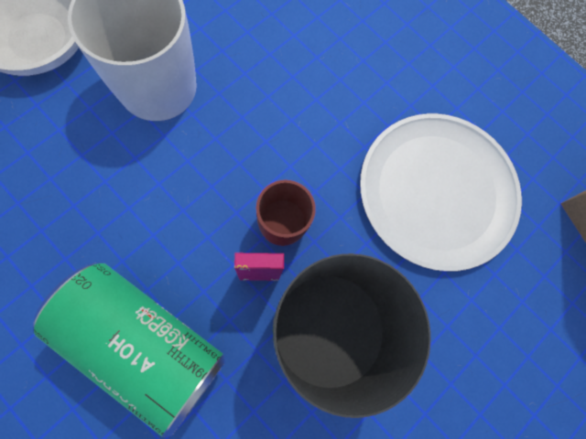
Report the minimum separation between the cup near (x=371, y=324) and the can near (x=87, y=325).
1.5 inches
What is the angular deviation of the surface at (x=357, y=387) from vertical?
4°
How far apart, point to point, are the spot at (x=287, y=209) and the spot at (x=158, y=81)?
5.7 inches
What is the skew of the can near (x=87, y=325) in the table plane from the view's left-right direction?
36°
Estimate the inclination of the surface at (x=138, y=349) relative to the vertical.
79°
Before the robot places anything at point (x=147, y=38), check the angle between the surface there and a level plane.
85°
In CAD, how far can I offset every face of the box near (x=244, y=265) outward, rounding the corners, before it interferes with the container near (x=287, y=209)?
0.7 inches
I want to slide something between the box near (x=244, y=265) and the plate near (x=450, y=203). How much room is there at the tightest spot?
3.5 inches
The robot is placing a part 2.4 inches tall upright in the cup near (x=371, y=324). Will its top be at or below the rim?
Yes
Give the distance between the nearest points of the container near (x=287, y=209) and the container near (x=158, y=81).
4.4 inches
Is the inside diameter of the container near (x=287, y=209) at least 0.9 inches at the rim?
Yes
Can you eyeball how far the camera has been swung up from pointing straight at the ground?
15°
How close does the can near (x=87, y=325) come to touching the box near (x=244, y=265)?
2.0 inches
